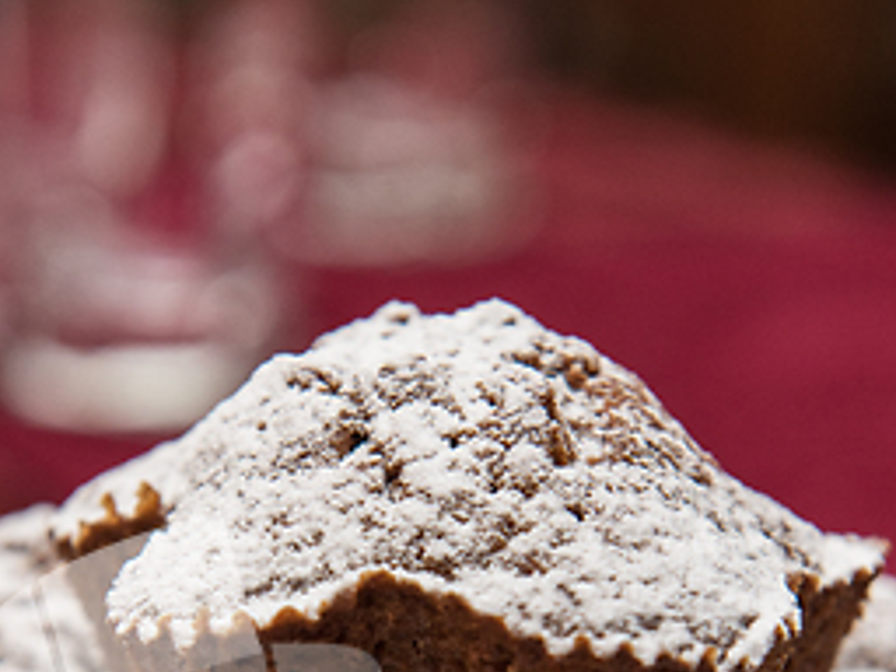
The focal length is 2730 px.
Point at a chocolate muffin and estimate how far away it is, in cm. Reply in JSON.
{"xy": [470, 589], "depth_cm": 22.3}
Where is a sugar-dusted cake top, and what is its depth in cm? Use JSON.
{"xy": [456, 498], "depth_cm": 22.6}
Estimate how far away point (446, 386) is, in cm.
23.4
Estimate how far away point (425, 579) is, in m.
0.222
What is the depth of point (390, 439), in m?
0.231
